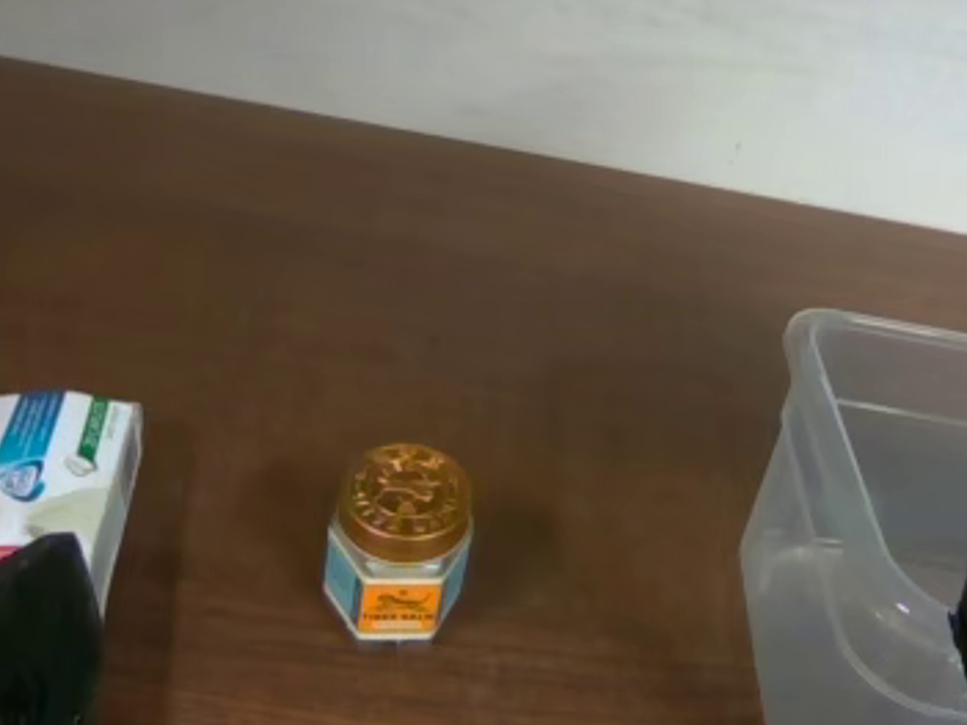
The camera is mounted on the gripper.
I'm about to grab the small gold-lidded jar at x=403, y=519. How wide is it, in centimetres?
4.1 cm
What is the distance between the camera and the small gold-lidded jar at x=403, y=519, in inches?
10.0 in
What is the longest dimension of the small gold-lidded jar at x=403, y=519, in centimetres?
5.9 cm
